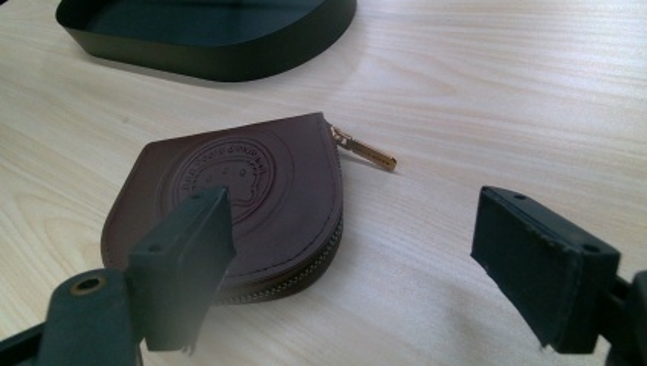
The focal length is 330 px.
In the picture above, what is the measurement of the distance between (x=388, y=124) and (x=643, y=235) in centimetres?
11.7

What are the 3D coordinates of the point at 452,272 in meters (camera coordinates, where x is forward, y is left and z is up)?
(0.134, -0.053, -0.036)

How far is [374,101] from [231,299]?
133mm

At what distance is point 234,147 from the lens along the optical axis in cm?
16.1

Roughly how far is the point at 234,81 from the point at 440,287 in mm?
188

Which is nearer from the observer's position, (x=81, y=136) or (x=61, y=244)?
(x=61, y=244)

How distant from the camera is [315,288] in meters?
0.142

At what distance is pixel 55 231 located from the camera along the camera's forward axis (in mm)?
192

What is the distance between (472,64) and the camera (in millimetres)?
196

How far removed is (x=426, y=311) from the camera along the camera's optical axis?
0.128 m

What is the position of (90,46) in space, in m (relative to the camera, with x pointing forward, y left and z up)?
(0.288, 0.203, 0.119)

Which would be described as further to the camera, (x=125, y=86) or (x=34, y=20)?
(x=34, y=20)

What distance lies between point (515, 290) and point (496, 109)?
0.403 feet

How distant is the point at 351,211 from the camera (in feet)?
0.522

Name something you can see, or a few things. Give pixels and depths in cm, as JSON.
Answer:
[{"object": "tray", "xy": [212, 61], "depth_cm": 22.5}, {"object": "pouch", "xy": [260, 176], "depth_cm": 14.8}]

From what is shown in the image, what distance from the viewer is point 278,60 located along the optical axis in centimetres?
22.2

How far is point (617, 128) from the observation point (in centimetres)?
15.4
